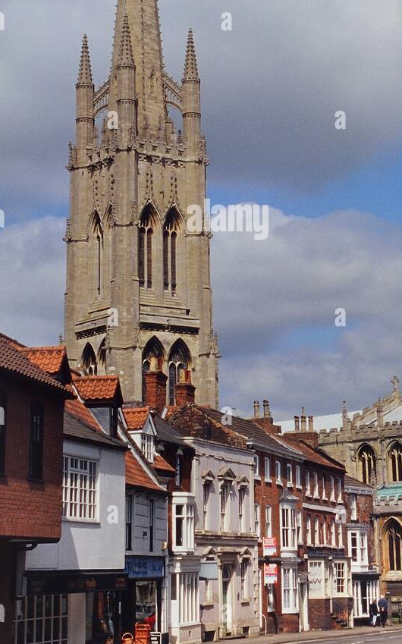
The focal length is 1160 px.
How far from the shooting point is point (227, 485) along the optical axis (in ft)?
175

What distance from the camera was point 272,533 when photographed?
2326 inches

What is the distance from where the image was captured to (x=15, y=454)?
83.7 ft

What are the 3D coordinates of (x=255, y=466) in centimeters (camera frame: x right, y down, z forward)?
(264, 697, 5673)

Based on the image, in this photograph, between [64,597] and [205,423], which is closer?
[64,597]

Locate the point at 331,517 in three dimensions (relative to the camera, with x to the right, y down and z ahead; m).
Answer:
(7.85, 11.77, 70.58)

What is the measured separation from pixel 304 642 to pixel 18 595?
2587cm

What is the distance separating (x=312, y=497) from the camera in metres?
67.1

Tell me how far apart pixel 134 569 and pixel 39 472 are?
40.7ft

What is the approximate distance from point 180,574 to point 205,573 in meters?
3.00

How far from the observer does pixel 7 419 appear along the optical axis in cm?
2523

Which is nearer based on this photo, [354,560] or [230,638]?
[230,638]

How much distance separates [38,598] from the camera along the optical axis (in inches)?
1129

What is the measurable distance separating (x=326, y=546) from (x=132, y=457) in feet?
96.5

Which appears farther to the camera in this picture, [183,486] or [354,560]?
[354,560]

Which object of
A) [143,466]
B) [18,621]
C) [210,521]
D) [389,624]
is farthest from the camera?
[389,624]

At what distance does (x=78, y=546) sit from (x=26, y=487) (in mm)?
4599

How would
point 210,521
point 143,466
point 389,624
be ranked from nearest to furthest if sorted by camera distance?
point 143,466
point 210,521
point 389,624

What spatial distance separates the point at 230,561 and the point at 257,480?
18.1 feet

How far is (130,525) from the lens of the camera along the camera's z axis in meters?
38.0

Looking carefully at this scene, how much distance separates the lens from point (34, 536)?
25841mm

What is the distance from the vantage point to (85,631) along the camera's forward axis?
33104 millimetres

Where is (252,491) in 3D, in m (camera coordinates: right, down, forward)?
(2.50, 8.12, 56.33)
